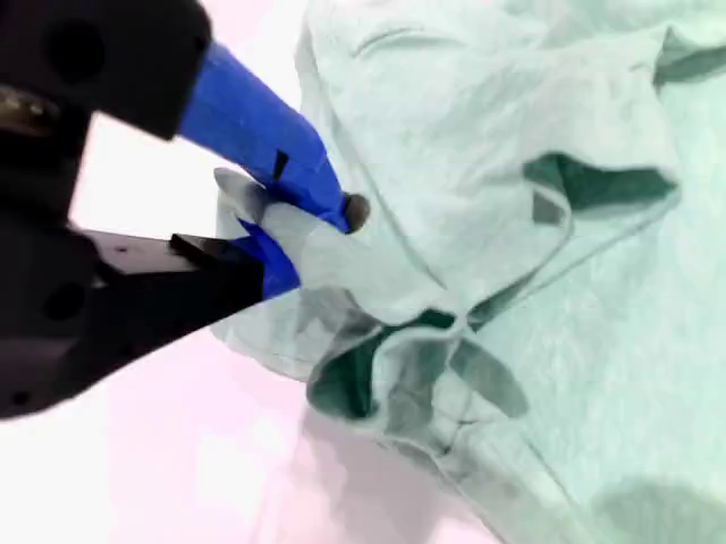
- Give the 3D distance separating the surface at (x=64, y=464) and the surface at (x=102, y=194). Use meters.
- Roughly 0.132m.
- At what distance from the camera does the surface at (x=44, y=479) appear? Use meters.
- Roughly 0.230m.
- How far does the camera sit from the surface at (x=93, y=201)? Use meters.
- Roughly 0.227m.
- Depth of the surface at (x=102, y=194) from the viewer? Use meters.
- Roughly 0.222m.
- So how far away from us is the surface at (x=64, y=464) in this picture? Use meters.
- Roughly 0.221m.
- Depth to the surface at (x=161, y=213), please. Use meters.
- Roughly 0.193m.
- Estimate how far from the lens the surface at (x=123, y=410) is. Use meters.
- Roughly 0.197m.
